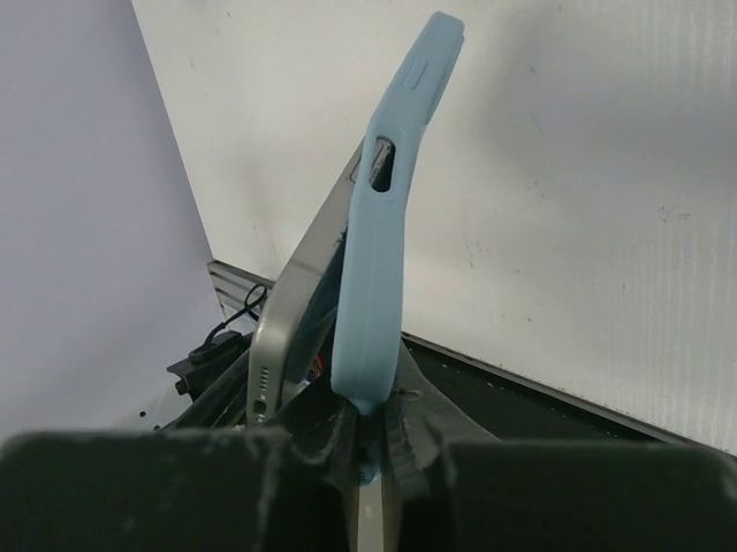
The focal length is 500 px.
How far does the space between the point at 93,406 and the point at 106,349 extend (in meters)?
0.090

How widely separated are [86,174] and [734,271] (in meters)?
0.751

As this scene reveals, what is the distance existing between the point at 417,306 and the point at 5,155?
601mm

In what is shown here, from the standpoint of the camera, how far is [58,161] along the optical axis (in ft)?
2.217

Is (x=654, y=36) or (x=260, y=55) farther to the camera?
(x=260, y=55)

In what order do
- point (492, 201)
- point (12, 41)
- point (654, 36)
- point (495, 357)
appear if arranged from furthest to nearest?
point (12, 41)
point (495, 357)
point (492, 201)
point (654, 36)

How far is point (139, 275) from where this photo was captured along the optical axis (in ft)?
2.499

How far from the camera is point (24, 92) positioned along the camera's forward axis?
64.3 centimetres

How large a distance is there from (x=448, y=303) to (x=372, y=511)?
0.781 feet

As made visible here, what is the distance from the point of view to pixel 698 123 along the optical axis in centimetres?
17.9

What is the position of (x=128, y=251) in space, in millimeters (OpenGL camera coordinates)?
(-357, 37, -745)

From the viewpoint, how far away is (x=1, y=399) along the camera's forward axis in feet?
2.261

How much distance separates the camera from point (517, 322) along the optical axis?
0.290 metres

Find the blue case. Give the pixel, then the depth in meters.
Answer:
[379, 265], 0.098 meters

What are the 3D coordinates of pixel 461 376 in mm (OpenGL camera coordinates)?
(66, -72, -353)

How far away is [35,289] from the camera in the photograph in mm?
689

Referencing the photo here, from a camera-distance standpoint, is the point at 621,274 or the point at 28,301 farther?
the point at 28,301

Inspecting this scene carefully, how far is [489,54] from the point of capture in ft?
0.793
